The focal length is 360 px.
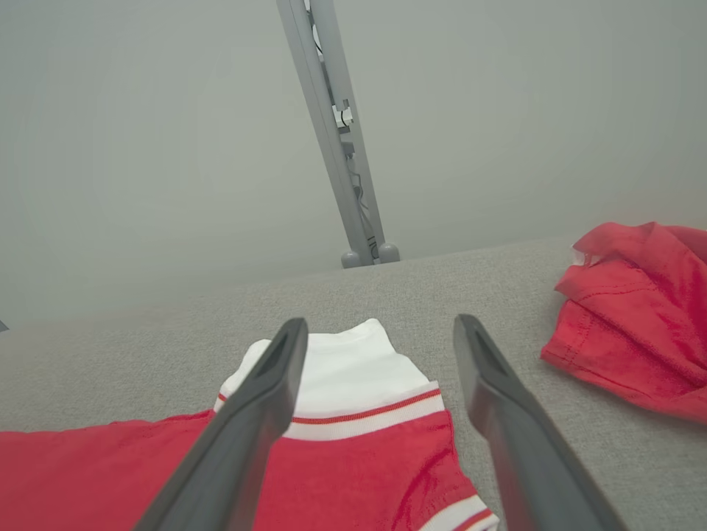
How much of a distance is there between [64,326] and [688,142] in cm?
94.4

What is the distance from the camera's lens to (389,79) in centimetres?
53.4

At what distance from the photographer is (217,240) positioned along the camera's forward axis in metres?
0.722

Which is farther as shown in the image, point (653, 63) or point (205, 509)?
point (653, 63)

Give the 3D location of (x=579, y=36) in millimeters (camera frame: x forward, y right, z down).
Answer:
(469, 306, -312)

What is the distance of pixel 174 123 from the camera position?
603mm

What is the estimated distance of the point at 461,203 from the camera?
631 mm

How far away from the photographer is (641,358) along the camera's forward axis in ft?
0.664

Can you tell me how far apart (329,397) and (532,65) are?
524 millimetres

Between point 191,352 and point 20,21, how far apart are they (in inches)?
23.15

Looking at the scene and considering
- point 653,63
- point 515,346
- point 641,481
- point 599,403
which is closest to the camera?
point 641,481

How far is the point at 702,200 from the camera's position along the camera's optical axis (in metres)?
0.564

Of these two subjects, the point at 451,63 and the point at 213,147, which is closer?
the point at 451,63

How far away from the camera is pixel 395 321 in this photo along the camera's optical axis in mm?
314

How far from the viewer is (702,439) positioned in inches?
6.87

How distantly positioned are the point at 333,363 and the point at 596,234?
0.742ft

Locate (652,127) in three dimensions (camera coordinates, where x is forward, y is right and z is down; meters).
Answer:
(0.515, 0.451, -0.209)

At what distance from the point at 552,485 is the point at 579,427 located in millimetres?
177

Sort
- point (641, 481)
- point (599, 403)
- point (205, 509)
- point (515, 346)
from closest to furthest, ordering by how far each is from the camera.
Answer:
point (205, 509) < point (641, 481) < point (599, 403) < point (515, 346)

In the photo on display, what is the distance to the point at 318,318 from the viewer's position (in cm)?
34.5

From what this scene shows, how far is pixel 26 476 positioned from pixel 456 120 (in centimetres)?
61.7

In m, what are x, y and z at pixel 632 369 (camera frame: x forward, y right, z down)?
(0.202, 0.163, 0.061)
